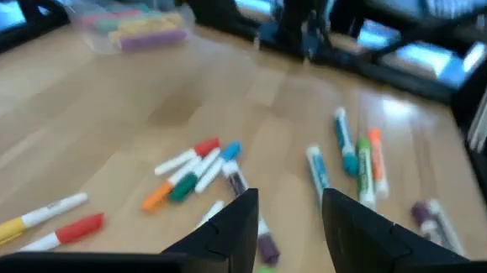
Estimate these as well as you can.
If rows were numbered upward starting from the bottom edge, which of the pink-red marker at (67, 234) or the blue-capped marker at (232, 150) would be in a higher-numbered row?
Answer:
the blue-capped marker
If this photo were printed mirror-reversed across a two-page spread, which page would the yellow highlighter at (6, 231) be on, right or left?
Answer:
right
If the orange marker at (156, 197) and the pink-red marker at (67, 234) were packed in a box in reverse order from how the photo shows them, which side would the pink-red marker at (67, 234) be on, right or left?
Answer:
right
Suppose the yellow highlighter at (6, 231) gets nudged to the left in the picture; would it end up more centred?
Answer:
no
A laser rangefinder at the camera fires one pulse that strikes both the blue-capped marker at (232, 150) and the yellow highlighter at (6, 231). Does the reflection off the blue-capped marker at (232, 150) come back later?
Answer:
yes
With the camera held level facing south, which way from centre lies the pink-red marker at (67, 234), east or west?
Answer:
east
